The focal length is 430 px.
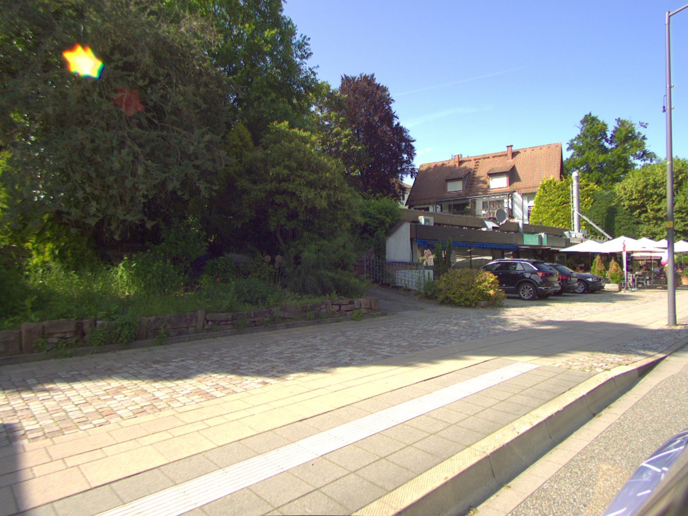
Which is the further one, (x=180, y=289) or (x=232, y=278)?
(x=232, y=278)

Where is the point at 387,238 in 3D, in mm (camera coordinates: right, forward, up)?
(1744, 17574, 748)

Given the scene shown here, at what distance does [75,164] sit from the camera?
6.48 meters

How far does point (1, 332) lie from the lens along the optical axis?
18.0 feet

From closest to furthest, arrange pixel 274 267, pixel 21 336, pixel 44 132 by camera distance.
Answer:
pixel 21 336 → pixel 44 132 → pixel 274 267

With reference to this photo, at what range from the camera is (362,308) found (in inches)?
409

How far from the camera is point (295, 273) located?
10380 millimetres

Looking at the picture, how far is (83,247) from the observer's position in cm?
860

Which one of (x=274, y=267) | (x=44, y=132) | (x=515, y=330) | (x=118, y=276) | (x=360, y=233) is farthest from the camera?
(x=360, y=233)

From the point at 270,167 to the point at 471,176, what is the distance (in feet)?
164

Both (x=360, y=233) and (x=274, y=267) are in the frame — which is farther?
(x=360, y=233)

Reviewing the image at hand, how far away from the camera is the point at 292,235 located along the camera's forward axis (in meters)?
11.3

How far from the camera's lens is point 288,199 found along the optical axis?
33.6 ft

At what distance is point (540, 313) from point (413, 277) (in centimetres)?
482

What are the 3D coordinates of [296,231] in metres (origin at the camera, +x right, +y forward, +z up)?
(-1.25, 10.98, 0.67)

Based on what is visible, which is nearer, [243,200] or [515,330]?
[515,330]

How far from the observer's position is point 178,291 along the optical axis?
8810mm

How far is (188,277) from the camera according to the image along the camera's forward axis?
9.89m

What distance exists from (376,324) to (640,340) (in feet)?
15.8

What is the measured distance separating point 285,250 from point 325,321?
2383 mm

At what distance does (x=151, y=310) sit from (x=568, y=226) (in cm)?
3933

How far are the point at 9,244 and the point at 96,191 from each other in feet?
6.92

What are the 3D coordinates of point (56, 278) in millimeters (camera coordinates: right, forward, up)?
(-5210, 7382, -359)
